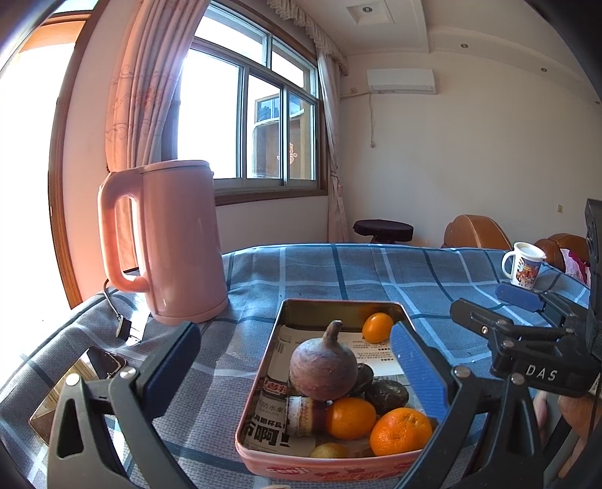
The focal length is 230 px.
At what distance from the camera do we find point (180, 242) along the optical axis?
0.920ft

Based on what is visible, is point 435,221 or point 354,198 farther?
point 354,198

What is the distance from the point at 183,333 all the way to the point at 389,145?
8.819ft

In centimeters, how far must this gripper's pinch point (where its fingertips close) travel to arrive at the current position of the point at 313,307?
15.3

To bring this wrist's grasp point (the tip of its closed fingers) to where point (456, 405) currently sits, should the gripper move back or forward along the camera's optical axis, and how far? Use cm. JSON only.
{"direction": "back", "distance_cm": 8.3}

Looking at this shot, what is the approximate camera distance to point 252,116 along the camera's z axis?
4.683ft

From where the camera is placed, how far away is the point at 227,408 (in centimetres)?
16.8

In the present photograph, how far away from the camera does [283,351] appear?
0.803ft

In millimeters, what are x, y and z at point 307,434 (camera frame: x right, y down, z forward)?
(9, 128, 130)

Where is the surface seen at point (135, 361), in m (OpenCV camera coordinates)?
(-0.189, 0.123, 0.205)

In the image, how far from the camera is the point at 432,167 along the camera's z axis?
2003mm

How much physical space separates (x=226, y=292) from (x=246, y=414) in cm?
25.7

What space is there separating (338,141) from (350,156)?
0.30 meters

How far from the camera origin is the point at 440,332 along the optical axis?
0.850 feet

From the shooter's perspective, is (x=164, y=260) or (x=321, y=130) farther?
(x=321, y=130)

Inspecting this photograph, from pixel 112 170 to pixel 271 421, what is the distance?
0.97m

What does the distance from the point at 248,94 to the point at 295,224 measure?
1133mm

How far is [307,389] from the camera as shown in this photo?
138 mm

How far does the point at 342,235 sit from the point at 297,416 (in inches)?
95.90

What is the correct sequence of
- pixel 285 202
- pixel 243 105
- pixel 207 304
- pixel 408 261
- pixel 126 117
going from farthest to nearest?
1. pixel 285 202
2. pixel 243 105
3. pixel 126 117
4. pixel 408 261
5. pixel 207 304

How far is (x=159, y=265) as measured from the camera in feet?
0.89

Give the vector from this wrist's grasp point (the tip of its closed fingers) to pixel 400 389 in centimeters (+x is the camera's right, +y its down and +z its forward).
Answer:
(9.0, 7.7, 2.6)

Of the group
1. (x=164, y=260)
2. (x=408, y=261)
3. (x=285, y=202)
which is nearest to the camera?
(x=164, y=260)

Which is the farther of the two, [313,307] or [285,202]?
[285,202]

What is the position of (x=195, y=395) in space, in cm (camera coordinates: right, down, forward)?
(-9.3, 13.0, 17.4)

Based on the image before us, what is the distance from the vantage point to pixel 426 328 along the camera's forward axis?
27.0cm

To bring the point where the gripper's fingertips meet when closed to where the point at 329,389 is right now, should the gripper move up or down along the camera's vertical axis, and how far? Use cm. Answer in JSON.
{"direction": "down", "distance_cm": 5.4}
